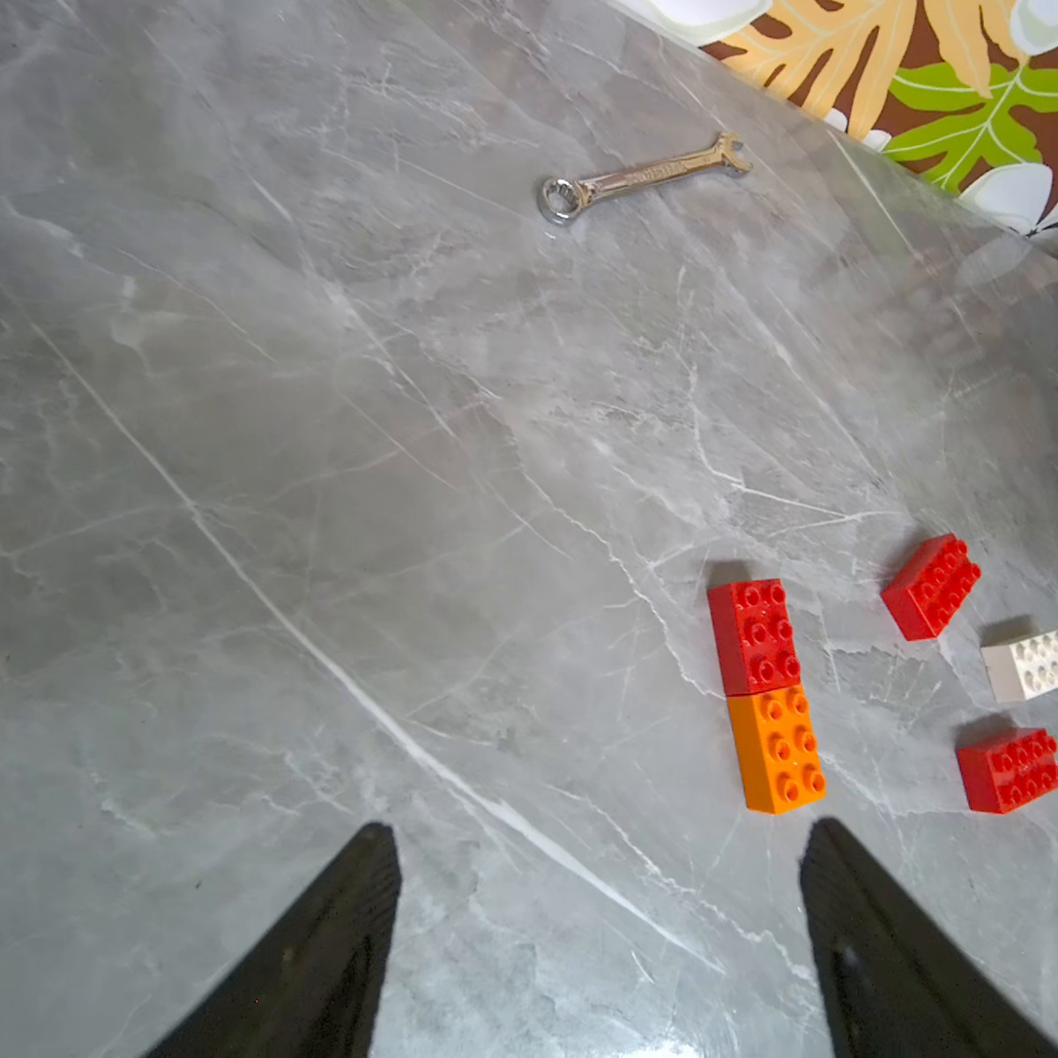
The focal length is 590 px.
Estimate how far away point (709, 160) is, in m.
0.380
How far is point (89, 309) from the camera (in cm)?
20.7
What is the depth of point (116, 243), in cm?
21.6
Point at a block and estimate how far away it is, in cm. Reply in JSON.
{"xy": [782, 773], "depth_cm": 26.6}
